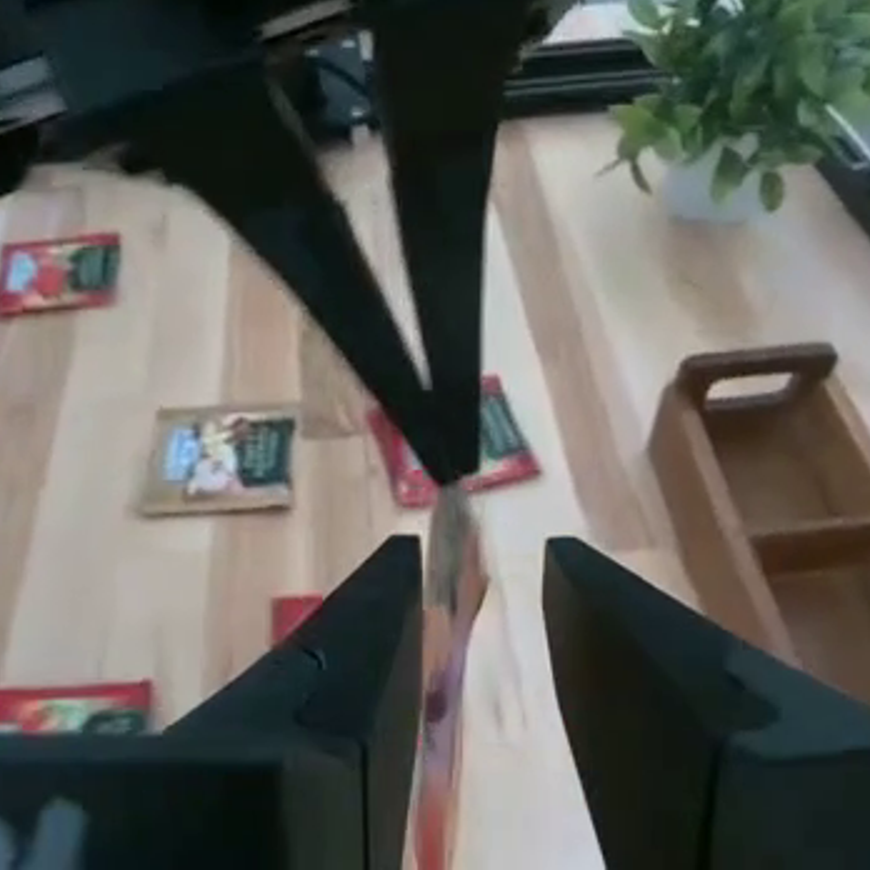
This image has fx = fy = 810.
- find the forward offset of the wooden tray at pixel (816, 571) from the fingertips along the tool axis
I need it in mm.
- 208mm.
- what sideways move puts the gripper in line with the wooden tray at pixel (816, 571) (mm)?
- From here, 165mm to the right.
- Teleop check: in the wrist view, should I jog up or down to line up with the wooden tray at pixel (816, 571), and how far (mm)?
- 125mm down in the tool frame.
